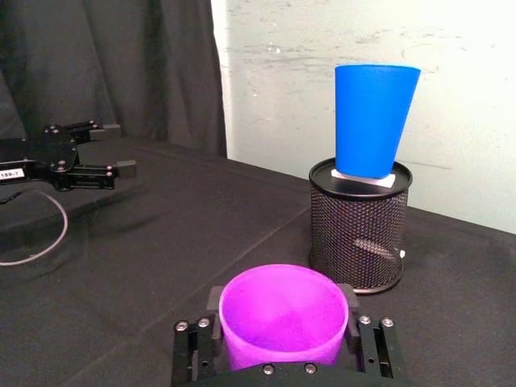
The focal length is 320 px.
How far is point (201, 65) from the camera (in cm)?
86.7
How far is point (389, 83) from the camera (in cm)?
21.9
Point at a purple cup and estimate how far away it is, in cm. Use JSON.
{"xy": [284, 312], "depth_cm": 16.6}
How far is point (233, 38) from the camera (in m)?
0.873
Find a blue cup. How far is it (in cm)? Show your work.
Pixel: (373, 93)
Endpoints: (378, 64), (378, 178)
Size in pixels = 178 − 64 = 114 px
True size ≈ 8.3 cm
Depth = focal length × true size / size in pixels = 320 × 8.3 / 114 = 23.3 cm
